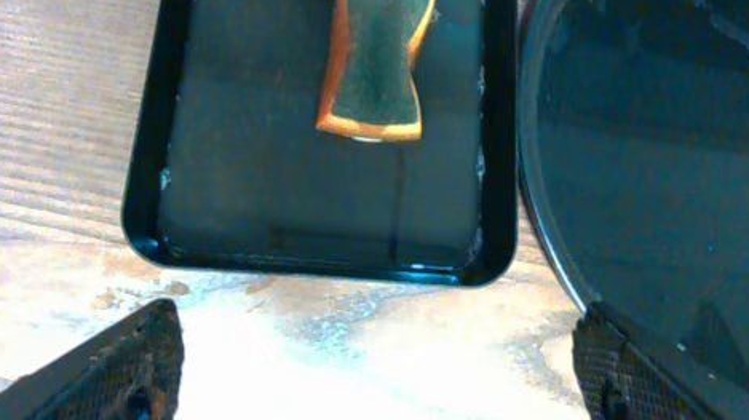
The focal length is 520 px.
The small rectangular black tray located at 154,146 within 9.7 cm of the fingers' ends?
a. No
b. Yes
a

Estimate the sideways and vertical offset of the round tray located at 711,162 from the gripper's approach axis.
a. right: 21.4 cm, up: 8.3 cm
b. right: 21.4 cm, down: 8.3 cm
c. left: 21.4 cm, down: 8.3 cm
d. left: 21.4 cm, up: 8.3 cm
b

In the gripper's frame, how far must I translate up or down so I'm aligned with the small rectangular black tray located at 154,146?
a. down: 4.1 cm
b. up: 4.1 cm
a

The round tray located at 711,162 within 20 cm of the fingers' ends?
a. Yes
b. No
b

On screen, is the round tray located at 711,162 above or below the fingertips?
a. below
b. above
b

